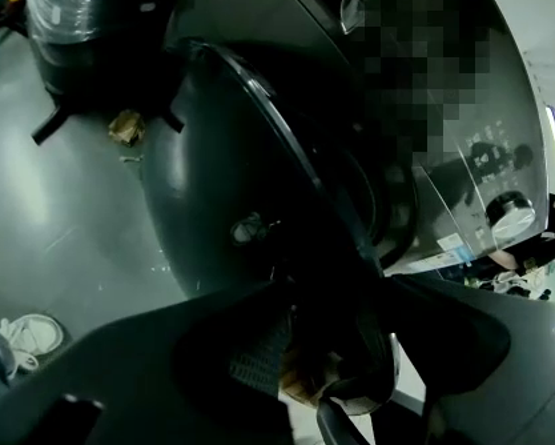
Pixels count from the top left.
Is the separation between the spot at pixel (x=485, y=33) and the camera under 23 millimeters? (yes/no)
No.
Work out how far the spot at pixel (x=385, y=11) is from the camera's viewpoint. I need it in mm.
83 millimeters.
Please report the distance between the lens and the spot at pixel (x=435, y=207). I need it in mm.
192 millimeters.
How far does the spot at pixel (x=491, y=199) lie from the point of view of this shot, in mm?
147 millimeters.
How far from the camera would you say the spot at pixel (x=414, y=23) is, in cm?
7.8 centimeters.
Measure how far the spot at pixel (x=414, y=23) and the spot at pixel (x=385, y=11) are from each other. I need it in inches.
1.0 inches.
